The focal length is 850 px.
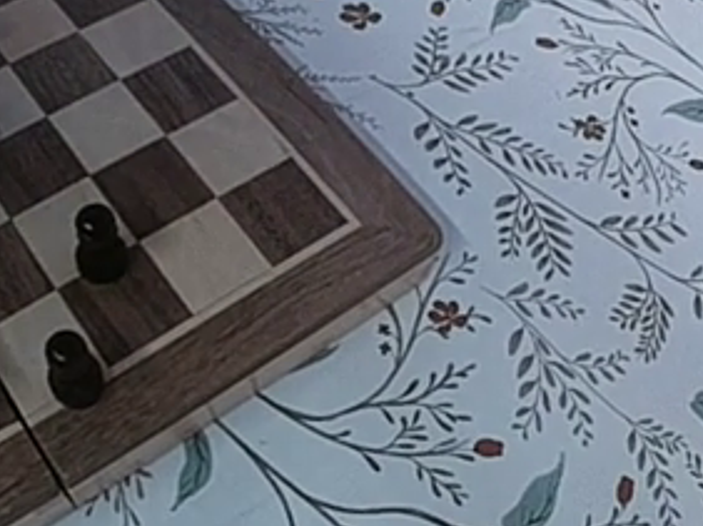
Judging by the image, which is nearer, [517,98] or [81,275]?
[81,275]

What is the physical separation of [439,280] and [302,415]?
0.070 metres

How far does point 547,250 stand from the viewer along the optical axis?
12.21 inches

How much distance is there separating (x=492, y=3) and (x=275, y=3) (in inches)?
3.88

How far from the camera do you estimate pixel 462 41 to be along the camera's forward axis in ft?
1.169

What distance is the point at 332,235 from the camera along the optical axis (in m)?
0.270

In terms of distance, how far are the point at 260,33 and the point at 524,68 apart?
0.370ft

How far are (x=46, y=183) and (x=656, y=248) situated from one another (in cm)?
22.6

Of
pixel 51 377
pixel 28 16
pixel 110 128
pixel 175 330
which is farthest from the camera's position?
pixel 28 16

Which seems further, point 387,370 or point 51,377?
point 387,370

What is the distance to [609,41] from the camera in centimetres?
37.3

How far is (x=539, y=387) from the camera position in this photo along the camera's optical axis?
283mm

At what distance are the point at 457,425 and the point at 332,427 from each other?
0.134 feet

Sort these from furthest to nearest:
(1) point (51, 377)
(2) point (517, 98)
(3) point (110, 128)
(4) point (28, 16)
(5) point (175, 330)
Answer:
1. (2) point (517, 98)
2. (4) point (28, 16)
3. (3) point (110, 128)
4. (5) point (175, 330)
5. (1) point (51, 377)

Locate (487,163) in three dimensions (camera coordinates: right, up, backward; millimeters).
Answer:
(53, 38, -326)

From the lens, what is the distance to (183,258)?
25.7cm

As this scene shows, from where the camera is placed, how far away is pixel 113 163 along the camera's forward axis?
270 mm

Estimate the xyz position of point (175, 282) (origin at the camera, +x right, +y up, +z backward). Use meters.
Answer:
(-0.053, -0.006, -0.252)

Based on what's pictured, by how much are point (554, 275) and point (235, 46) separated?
0.143m

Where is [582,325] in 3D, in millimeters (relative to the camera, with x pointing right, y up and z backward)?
(83, -22, -297)

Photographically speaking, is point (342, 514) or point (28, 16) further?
point (28, 16)

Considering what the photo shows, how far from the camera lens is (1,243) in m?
0.249

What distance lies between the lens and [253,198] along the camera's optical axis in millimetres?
272
